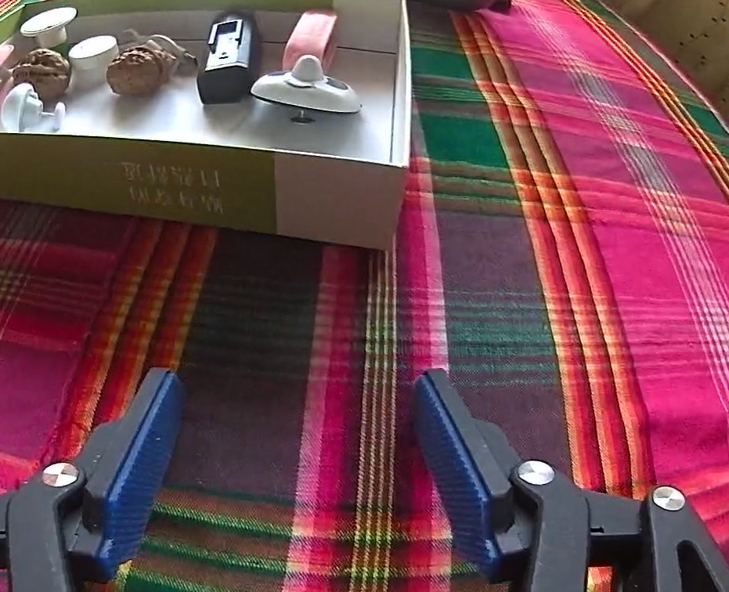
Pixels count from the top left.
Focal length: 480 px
Prompt: What's the range from the camera to the spot at (199, 167)?
A) 515 millimeters B) 134 millimeters C) 210 millimeters D) 329 millimeters
Response: B

Prompt: How much is the distance from the spot at (402, 294) to the spot at (143, 405)?
A) 85 millimeters B) 51 millimeters
Response: A

Prompt: depth from camera for the spot at (197, 82)
A) 704 millimeters B) 1358 millimeters C) 365 millimeters D) 189 millimeters
Response: D

Prompt: what is distance of the spot at (633, 268) to the camera
A) 289 millimeters B) 98 millimeters C) 497 millimeters D) 169 millimeters
Response: D

